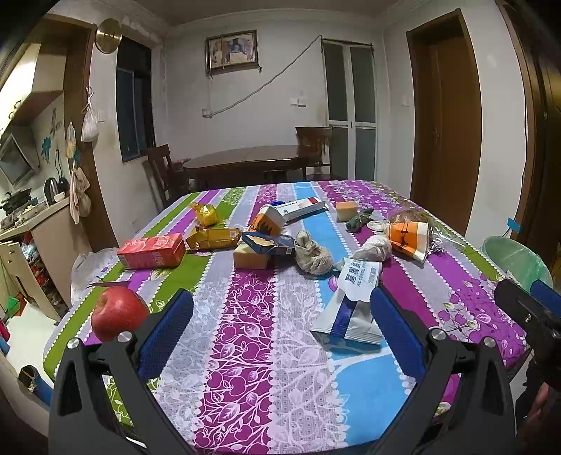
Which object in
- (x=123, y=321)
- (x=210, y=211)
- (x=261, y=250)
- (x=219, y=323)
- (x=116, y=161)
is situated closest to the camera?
(x=123, y=321)

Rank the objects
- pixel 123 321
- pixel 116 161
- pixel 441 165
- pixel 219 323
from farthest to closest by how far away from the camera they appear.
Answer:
pixel 441 165 → pixel 116 161 → pixel 219 323 → pixel 123 321

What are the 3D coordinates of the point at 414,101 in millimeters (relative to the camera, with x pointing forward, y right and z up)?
(1601, 1356, 1347)

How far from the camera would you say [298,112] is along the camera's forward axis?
2170 millimetres

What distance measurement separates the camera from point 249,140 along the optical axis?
228.2 centimetres

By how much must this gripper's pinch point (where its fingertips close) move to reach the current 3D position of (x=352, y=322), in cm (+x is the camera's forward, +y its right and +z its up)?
(5.3, 6.6, -5.2)

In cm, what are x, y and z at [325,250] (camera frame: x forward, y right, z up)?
(30.1, 6.1, -2.7)

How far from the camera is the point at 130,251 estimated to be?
0.320m

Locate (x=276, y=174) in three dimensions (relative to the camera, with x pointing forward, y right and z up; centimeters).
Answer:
(141.4, -4.4, 38.4)

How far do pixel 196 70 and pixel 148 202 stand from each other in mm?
1644

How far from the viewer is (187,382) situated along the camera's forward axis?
0.505ft

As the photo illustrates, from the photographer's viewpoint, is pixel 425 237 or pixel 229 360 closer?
pixel 229 360

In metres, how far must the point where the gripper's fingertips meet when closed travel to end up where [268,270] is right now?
0.190

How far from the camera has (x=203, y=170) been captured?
4.364 feet

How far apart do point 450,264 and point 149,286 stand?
1.624 ft

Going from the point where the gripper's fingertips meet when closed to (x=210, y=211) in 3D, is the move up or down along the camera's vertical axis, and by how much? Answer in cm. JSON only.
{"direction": "up", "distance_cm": 8.2}

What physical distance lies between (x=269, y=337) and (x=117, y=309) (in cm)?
16.6

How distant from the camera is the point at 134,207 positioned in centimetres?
156.6

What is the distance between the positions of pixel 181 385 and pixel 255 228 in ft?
0.854

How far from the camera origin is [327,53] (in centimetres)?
185.8

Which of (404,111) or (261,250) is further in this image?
(404,111)

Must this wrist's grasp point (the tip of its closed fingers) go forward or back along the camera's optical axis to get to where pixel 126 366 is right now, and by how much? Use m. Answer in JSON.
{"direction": "back", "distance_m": 0.085}

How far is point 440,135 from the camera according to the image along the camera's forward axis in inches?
61.48

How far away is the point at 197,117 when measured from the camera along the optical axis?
2126mm

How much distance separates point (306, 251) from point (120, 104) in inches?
85.36

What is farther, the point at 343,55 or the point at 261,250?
the point at 343,55

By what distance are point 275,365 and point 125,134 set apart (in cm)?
218.4
